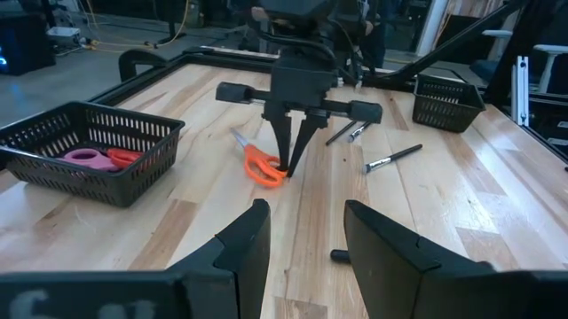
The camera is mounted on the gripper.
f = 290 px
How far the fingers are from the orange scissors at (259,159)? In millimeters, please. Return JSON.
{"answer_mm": 252}

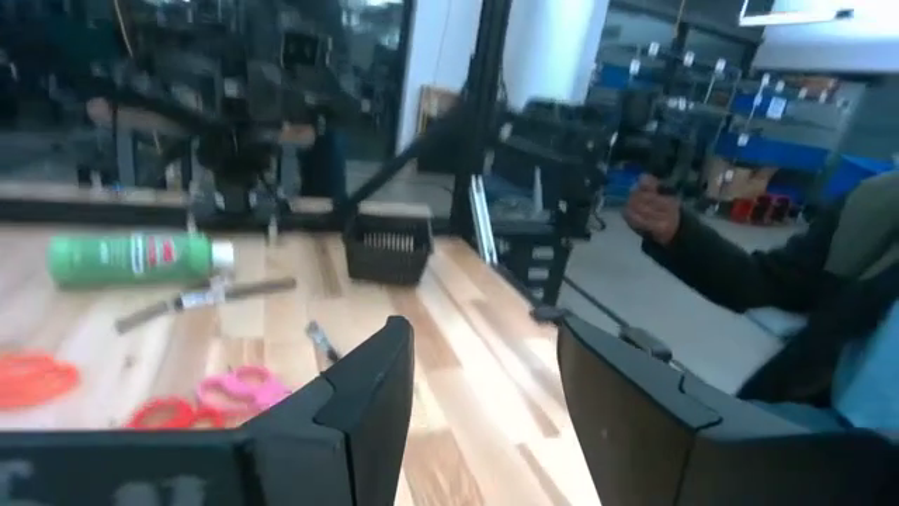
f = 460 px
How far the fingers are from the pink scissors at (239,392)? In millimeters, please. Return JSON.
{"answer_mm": 305}

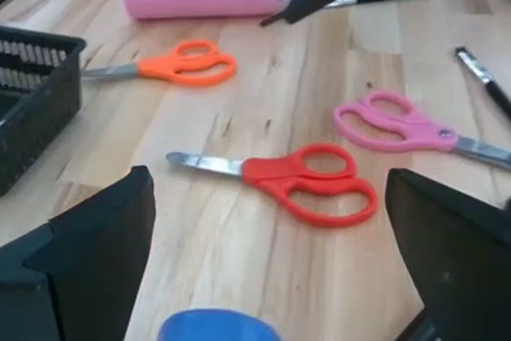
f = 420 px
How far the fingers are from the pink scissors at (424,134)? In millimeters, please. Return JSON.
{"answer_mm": 193}

